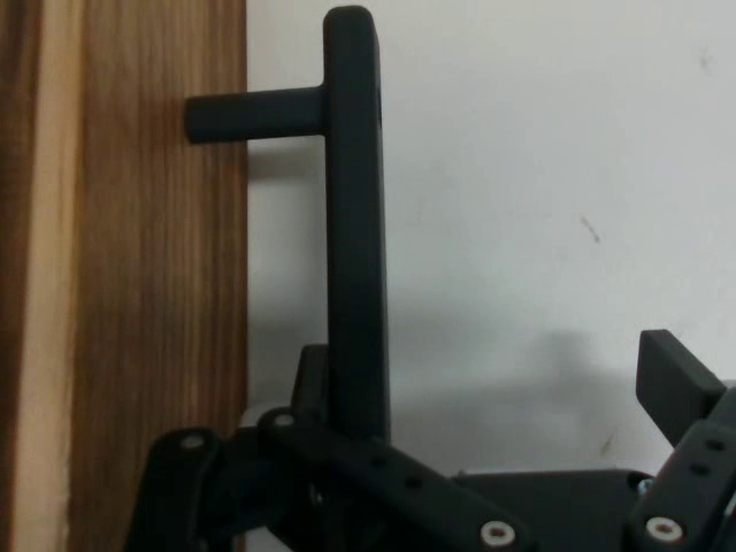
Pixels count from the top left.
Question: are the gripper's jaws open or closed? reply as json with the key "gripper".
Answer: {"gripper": "open"}

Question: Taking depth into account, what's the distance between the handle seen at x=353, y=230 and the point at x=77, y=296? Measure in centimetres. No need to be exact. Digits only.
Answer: 7

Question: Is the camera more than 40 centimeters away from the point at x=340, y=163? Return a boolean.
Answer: false

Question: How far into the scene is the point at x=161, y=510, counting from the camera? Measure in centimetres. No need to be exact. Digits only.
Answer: 11

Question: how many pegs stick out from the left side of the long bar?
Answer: there's just one peg sticking out on the left.

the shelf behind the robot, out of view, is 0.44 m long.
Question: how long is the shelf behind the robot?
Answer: the shelf is 0.44 m long.

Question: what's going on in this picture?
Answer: a black robot gripper is reaching over a white surface with a long black bar that has a peg on its side, next to a strip of striped brown wood.

